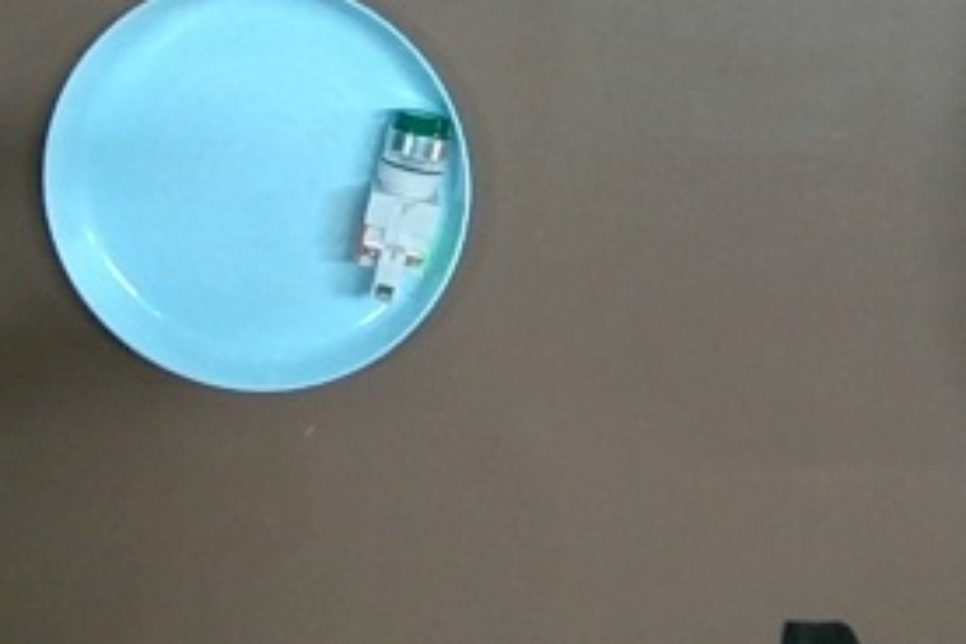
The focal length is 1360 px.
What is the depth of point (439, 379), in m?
0.622
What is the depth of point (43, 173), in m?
0.587
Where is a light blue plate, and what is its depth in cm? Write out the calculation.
Pixel: (218, 124)
Opposite edges: (43, 183), (467, 183)
Size in the image = 467 - 43 = 424 px
Physical size ≈ 18.5 cm
Depth = focal length * physical size / size in the image = 1360 * 18.5 / 424 = 59.3 cm
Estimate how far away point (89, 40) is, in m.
0.591
